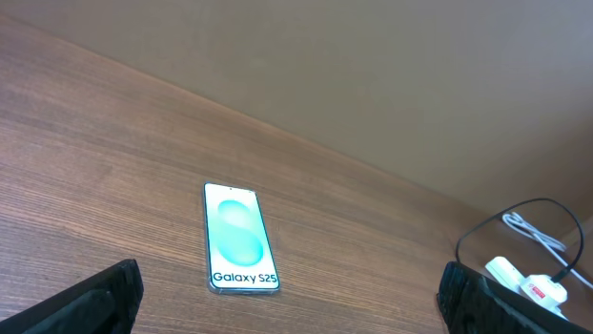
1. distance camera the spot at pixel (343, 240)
42.7 cm
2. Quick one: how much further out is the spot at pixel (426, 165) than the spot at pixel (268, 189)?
28.5 cm
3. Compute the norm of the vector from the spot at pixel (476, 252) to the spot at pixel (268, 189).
43.8 cm
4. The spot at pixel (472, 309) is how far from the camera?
8.0 cm
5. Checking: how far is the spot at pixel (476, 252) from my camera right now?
59.5 cm
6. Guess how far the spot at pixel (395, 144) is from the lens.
68.6 cm
